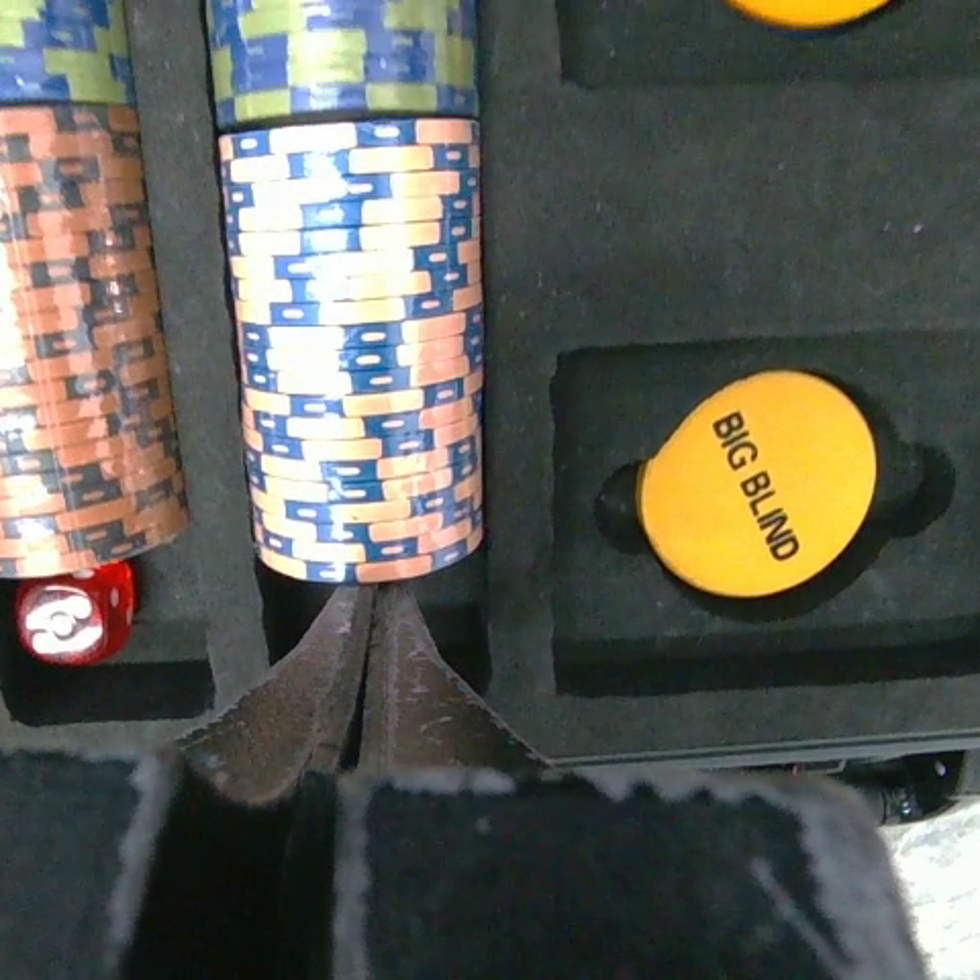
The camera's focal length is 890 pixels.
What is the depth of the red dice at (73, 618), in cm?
15.8
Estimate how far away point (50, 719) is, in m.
0.169
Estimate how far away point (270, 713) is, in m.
0.087
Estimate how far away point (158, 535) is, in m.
0.146
